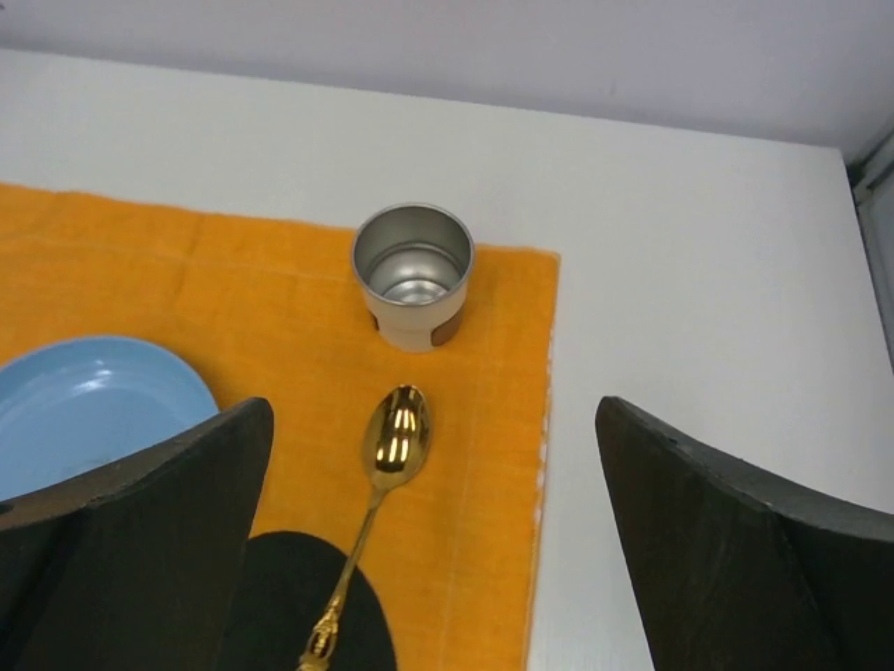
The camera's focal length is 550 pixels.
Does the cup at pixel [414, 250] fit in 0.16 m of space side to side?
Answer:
yes
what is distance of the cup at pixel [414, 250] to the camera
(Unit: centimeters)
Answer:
38.9 cm
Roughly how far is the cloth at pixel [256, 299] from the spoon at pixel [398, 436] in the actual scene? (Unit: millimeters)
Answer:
165 mm
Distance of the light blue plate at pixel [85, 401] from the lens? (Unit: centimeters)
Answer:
37.3 cm
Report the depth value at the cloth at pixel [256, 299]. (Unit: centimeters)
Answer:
41.9 cm
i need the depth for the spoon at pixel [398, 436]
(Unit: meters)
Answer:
0.346 m
